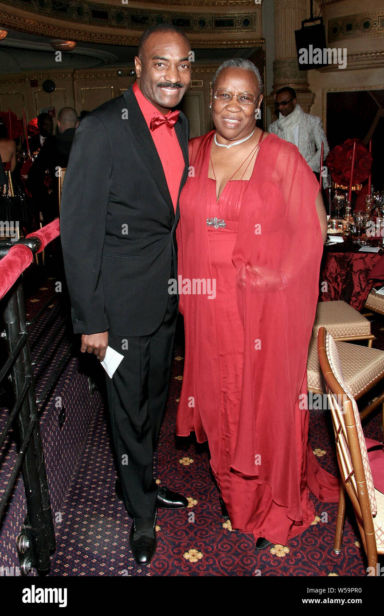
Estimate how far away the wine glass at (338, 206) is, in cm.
396.3
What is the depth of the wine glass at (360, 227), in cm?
381.2
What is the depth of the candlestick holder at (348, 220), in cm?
396.1
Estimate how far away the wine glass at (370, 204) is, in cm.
387.5
